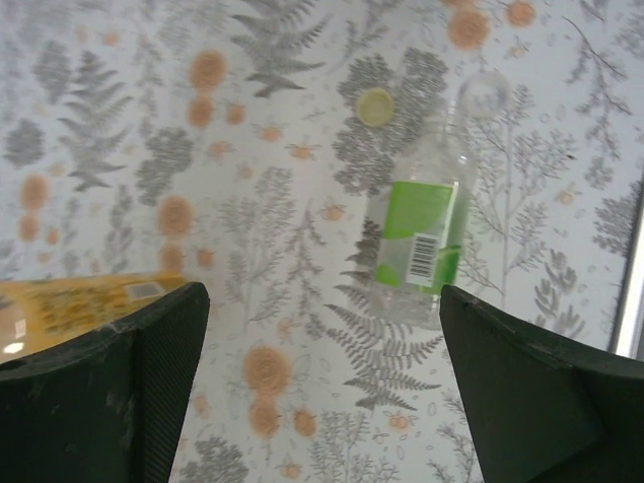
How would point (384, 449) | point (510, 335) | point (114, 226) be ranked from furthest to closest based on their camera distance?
point (114, 226) → point (384, 449) → point (510, 335)

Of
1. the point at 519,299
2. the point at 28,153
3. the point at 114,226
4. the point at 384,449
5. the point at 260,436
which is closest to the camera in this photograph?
the point at 519,299

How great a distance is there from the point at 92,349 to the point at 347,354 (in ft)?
0.882

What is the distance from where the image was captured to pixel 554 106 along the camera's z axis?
296 mm

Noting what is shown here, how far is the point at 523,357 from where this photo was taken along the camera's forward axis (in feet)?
0.278

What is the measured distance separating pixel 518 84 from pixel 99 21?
0.430 metres

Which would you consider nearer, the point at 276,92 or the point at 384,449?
the point at 384,449

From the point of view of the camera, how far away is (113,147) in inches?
16.39

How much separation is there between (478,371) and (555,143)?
0.250 m

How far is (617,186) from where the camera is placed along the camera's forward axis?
282mm

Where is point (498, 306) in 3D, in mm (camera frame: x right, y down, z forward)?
(134, 50, 302)

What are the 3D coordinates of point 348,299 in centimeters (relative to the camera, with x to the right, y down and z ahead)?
(2.2, 4.9, 33.7)

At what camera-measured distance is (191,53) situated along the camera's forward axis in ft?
1.285

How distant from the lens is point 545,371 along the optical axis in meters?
0.077

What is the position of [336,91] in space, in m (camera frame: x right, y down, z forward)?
(0.012, -0.130, 0.346)

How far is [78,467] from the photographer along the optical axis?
0.250ft

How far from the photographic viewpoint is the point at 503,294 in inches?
11.88

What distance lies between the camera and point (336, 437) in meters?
0.336

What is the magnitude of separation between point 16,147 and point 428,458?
0.545 metres

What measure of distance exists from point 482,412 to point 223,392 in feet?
1.011

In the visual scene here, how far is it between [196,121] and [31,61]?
0.243 metres

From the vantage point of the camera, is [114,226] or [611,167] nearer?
[611,167]

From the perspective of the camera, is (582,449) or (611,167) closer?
(582,449)
